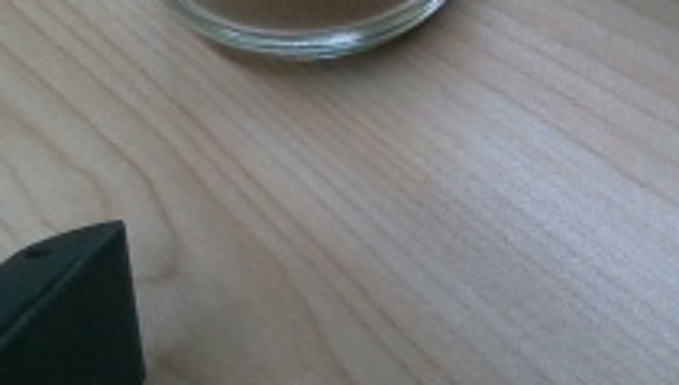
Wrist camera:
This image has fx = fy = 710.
**how far the point at x=337, y=192 from the point at x=202, y=156
In cm, please.**
about 1.8 cm

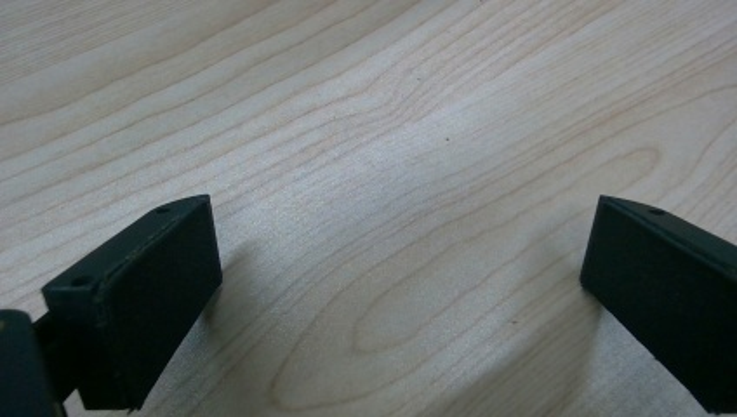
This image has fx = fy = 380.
**how far the point at x=626, y=42 from the point at x=259, y=73
In cm, please.**
about 6.7 cm

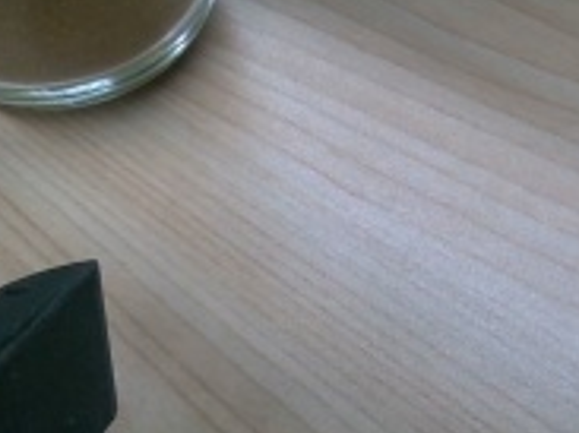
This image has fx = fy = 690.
**how far the point at x=526, y=270 from the point at x=226, y=64
In cm, please.**
about 5.7 cm

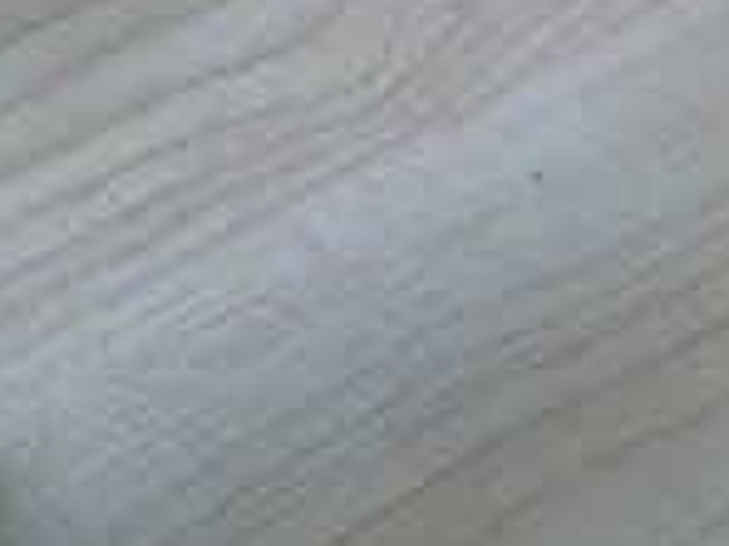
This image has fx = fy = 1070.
**how far the point at x=583, y=386 from the point at x=307, y=391
In cm, please.**
about 1.4 cm

